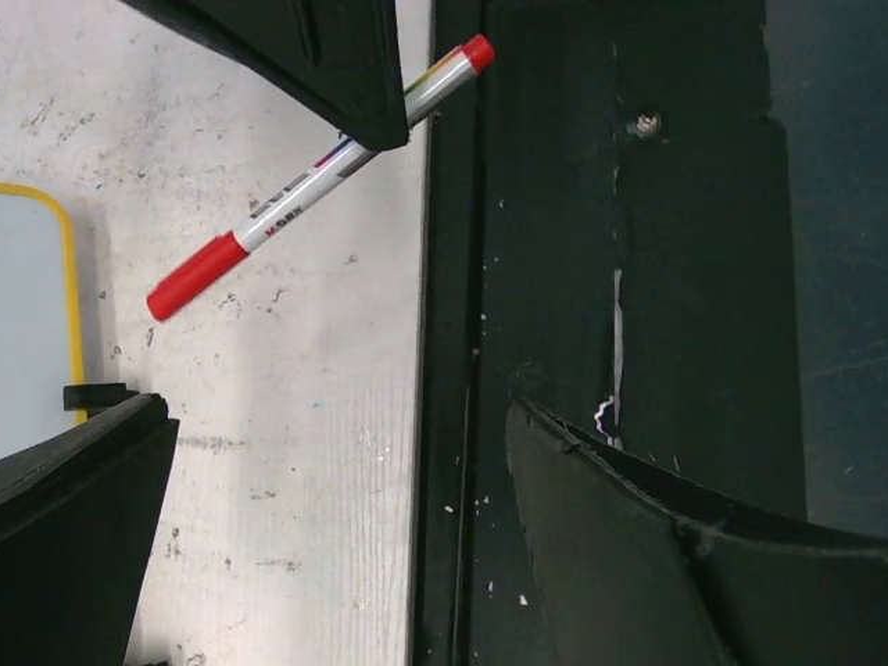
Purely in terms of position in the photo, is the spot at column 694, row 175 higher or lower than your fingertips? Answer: In the photo, the spot at column 694, row 175 appears higher than the fingertips.
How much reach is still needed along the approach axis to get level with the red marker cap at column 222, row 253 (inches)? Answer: Roughly 2.7 inches.
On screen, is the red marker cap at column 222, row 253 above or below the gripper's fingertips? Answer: The red marker cap at column 222, row 253 appears above the gripper's fingertips in the frame.
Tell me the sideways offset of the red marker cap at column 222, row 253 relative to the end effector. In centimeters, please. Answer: Just about 4.1 centimeters to the left.
